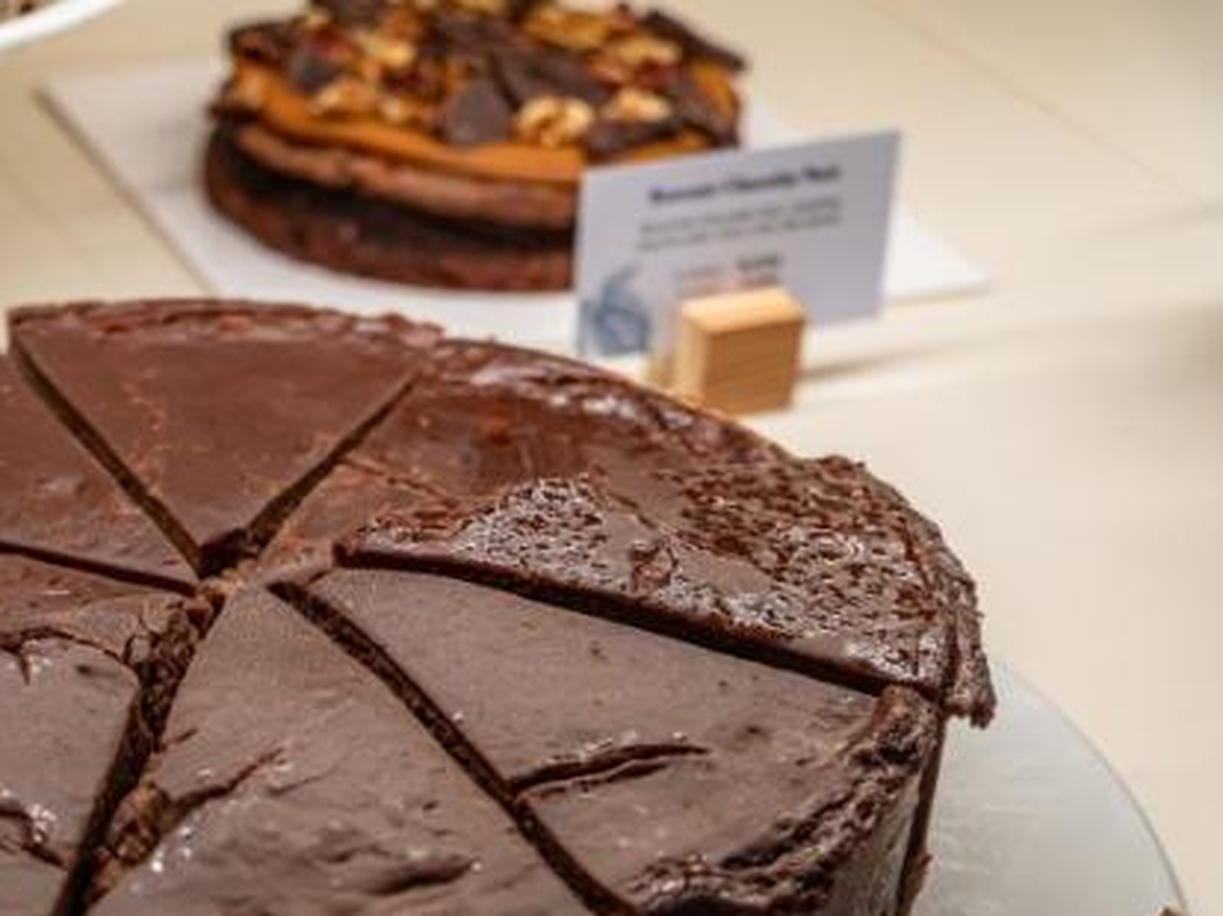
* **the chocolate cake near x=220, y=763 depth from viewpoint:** 74 cm.
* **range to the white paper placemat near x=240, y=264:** 103 cm.
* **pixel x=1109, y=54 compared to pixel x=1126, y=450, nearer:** Pixel x=1126, y=450.
